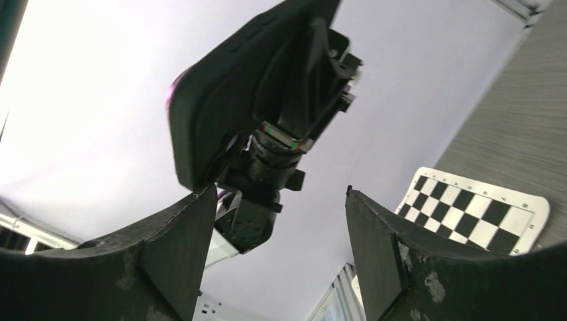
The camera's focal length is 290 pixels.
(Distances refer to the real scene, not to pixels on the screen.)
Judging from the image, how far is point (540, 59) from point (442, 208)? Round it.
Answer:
Roughly 31 cm in a straight line.
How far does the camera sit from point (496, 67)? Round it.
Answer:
The depth is 67 cm.
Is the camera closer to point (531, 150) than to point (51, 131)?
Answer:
Yes.
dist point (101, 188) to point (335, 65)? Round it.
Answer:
It's about 73 cm.
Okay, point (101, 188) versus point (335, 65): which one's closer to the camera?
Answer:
Closer: point (335, 65)
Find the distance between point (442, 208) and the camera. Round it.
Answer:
Roughly 55 cm.
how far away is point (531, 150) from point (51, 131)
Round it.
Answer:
My estimate is 98 cm.
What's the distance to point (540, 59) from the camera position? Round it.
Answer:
Estimated at 51 cm.
